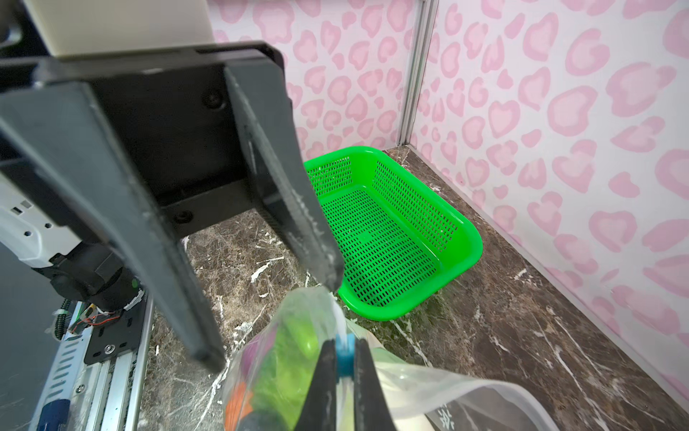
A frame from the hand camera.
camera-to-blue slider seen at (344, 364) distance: 3 inches
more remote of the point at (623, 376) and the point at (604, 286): the point at (604, 286)
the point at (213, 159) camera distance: 4 inches
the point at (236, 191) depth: 5 inches
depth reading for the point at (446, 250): 19 inches
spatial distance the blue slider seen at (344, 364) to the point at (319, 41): 27 inches
